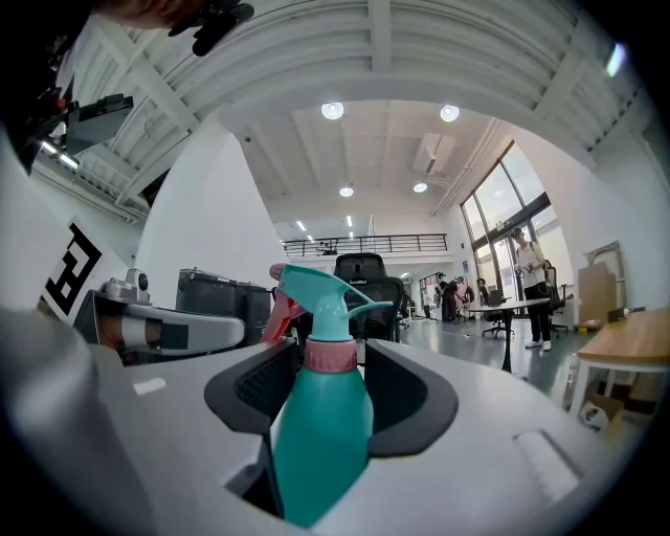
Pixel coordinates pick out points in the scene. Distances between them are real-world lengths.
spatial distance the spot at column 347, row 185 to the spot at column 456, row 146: 3.9 meters
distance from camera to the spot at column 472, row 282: 4.3 meters
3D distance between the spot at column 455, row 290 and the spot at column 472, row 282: 0.8 meters
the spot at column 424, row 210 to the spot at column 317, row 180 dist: 4.6 meters
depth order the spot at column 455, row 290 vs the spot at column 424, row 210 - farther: the spot at column 424, row 210
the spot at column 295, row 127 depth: 3.8 meters
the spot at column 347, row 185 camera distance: 5.5 meters
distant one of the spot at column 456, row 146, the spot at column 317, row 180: the spot at column 317, row 180
